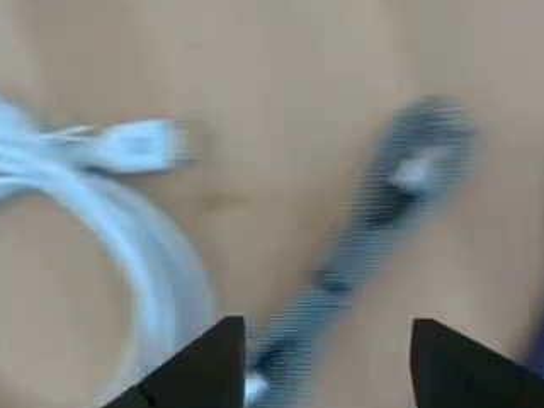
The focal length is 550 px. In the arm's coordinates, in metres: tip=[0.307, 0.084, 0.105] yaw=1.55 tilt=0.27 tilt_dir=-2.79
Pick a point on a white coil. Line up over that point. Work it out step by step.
White coil: pixel (31, 267)
Spot straight below the gripper: (335, 266)
Offset right in the image ≈ -0.128 m
Offset up in the image ≈ -0.005 m
Image right, in the arm's axes = (cos(yaw), sin(yaw)) = (cos(1.55), sin(1.55)) = (0.021, 1.000)
Image up, in the arm's axes = (-sin(yaw), cos(yaw)) = (-1.000, 0.021)
Move = offset right × image right + offset up × image up = -0.128 × (0.021, 1.000) + (-0.005) × (-1.000, 0.021) = (0.002, -0.128) m
New position = tip + move = (0.307, 0.084) + (0.002, -0.128) = (0.309, -0.044) m
Length of the move = √(0.002² + (-0.128)²) = 0.128 m
Lined up to begin with (within 0.02 m)? 0.128 ≥ 0.02, so no
